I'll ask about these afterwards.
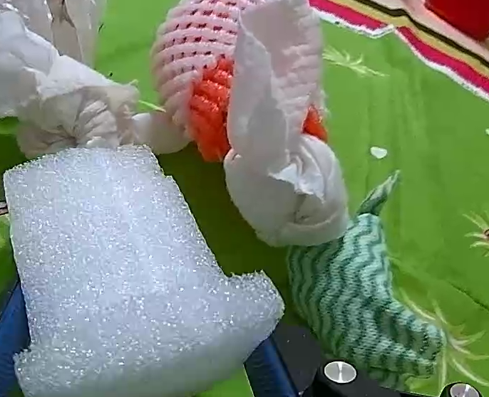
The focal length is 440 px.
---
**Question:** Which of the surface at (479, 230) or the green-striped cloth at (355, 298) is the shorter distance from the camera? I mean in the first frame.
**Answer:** The green-striped cloth at (355, 298).

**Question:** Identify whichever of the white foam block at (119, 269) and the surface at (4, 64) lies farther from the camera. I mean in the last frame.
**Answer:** The surface at (4, 64).

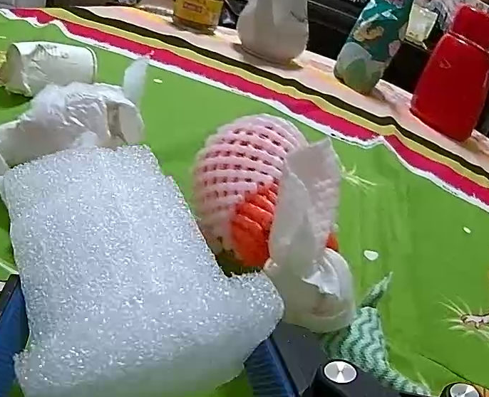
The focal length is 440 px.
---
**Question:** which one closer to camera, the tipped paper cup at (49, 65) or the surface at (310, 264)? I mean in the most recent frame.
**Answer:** The surface at (310, 264).

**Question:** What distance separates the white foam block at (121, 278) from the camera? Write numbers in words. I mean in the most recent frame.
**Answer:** Ten centimetres.

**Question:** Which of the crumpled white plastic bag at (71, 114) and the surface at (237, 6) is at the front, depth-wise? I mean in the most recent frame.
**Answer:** The crumpled white plastic bag at (71, 114).

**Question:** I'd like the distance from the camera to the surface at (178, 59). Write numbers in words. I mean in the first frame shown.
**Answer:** Eighteen centimetres.

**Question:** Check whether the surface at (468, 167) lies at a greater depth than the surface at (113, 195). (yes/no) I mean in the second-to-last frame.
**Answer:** Yes.

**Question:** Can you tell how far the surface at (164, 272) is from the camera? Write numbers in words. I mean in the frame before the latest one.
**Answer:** Ten centimetres.

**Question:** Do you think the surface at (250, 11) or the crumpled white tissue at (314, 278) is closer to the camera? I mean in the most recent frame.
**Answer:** The crumpled white tissue at (314, 278).

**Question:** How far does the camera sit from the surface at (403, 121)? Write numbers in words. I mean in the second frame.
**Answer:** Sixty-nine centimetres.

